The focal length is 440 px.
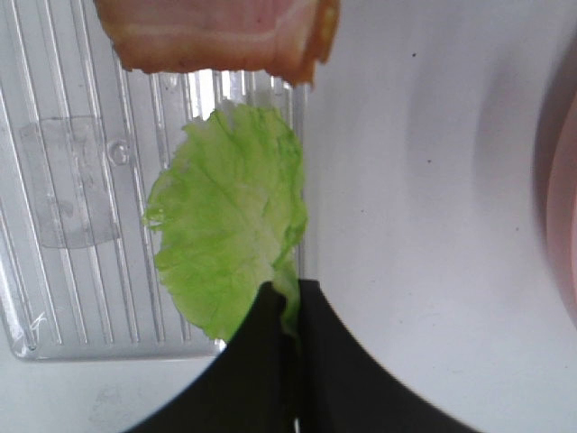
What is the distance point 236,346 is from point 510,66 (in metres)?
0.136

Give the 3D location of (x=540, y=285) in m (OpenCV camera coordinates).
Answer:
(0.106, 0.037, 0.188)

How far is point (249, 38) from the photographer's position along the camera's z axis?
0.143m

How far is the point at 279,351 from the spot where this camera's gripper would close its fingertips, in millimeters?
33

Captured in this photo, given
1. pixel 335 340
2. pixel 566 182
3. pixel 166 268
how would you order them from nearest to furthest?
pixel 335 340 < pixel 566 182 < pixel 166 268

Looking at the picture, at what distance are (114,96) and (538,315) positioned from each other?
19.3cm

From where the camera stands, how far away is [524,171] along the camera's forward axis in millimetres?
171

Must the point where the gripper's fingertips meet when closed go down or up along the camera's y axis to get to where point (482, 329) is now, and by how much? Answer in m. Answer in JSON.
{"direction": "down", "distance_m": 0.026}

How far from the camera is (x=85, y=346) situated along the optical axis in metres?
0.195

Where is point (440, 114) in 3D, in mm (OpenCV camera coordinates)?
(56, -30, 163)

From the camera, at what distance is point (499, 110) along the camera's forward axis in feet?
0.534

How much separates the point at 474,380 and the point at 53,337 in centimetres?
18.7

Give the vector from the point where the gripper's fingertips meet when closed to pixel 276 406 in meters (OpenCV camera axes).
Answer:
(-0.001, -0.001, -0.056)

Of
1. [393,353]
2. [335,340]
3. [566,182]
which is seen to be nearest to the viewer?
[335,340]

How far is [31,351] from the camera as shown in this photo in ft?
0.638

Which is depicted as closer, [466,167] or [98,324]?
[466,167]

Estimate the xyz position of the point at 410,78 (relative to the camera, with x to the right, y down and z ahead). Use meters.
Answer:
(0.044, -0.042, 0.158)

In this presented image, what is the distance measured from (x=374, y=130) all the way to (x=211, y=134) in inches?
2.35

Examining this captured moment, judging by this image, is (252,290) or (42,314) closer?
(252,290)

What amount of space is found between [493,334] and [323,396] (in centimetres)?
15.6

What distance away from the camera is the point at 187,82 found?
157 millimetres

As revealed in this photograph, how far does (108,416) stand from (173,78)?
157mm

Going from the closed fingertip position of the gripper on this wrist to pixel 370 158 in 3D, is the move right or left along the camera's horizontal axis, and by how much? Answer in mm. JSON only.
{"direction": "right", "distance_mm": 32}

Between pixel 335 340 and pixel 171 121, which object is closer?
pixel 335 340

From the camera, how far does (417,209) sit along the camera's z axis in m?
0.175

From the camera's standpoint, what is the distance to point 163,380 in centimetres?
20.1

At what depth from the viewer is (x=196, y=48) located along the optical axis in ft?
0.478
